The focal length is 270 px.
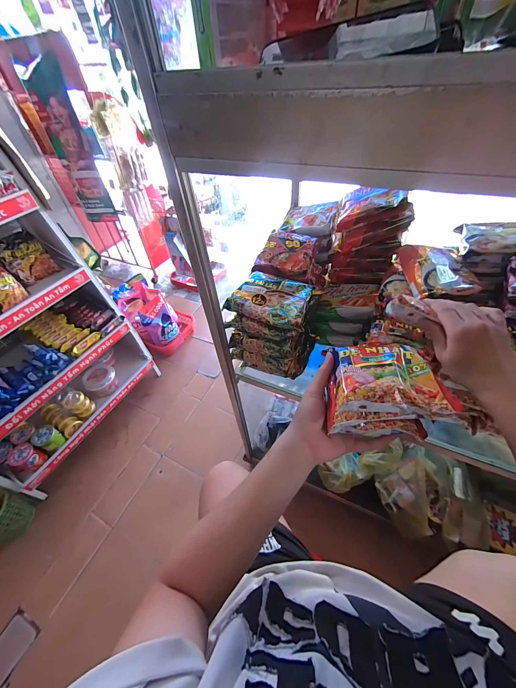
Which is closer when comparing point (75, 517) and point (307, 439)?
point (307, 439)

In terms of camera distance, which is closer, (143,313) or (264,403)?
(264,403)

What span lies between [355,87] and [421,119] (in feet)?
0.179

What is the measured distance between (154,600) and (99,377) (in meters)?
1.151

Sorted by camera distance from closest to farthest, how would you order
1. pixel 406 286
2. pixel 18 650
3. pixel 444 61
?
pixel 444 61, pixel 406 286, pixel 18 650

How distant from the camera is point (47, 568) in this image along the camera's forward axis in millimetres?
1018

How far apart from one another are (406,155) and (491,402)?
1.049 feet

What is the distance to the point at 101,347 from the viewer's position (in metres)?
1.140

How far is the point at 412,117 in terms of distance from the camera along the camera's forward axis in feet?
0.644

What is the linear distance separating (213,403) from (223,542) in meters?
1.075

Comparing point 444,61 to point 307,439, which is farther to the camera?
point 307,439

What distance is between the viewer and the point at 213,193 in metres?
2.013

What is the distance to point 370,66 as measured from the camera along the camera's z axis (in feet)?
0.621

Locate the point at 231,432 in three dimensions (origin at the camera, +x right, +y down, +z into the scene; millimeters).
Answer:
(-128, 428, 1279)

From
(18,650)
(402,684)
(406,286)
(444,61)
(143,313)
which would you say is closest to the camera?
(444,61)

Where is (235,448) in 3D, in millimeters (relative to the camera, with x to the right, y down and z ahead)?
(-103, 488, 1236)

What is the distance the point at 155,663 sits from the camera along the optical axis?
8.40 inches

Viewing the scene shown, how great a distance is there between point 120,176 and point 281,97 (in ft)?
6.462

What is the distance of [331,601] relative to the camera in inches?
14.08

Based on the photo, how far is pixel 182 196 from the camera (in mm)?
329

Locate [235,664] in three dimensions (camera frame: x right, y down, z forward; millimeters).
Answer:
(-20, 285, 236)

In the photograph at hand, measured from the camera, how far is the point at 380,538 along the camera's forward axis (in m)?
0.930

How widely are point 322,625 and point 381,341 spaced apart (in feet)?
1.403
